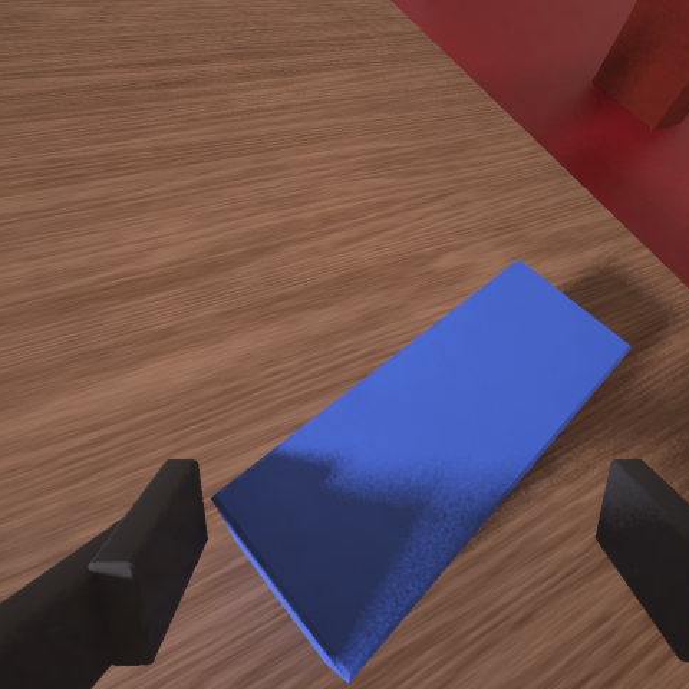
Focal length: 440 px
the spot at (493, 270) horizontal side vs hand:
right
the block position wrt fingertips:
0 centimeters right, 0 centimeters up, 1 centimeter forward
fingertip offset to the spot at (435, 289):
3 centimeters right, 2 centimeters up, 13 centimeters forward
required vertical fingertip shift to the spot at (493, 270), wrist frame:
3 centimeters up
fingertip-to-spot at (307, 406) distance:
8 centimeters
